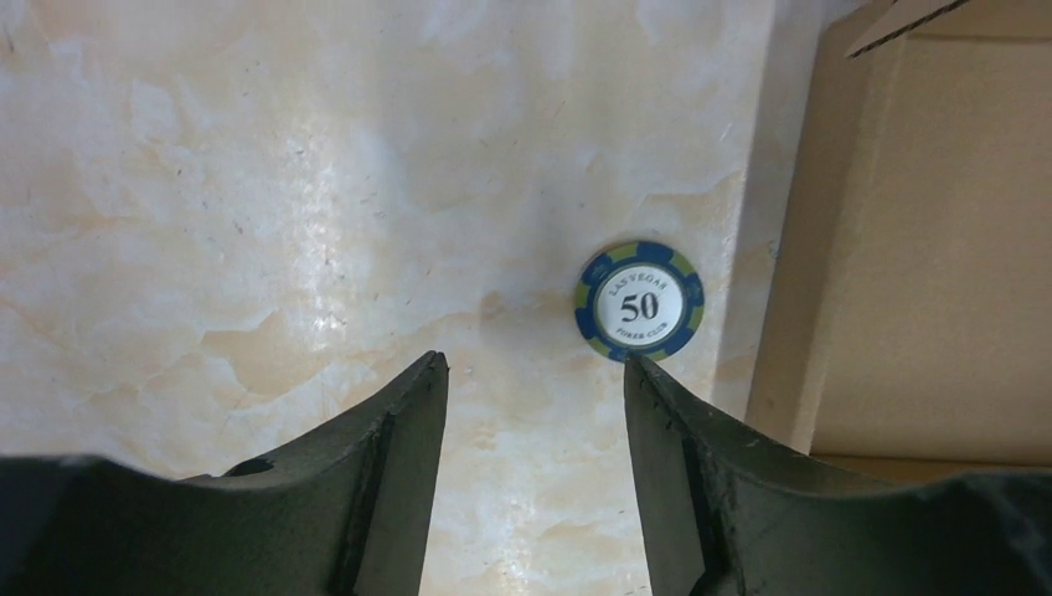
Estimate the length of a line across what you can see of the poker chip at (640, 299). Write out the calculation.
Physical size ≈ 3.9 cm
Opposite edges: (576, 302), (703, 298)
Size in the image = √((703 - 576)² + (302 - 298)²) = 127 px
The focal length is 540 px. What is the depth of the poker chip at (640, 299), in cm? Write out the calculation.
Depth = focal length × physical size / size in the image = 540 × 3.9 / 127 = 16.6 cm
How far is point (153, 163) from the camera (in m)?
0.16
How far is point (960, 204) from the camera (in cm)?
15.3
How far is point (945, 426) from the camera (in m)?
0.18
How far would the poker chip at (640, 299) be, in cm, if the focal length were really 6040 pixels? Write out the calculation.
Depth = focal length × physical size / size in the image = 6040 × 3.9 / 127 = 185.5 cm
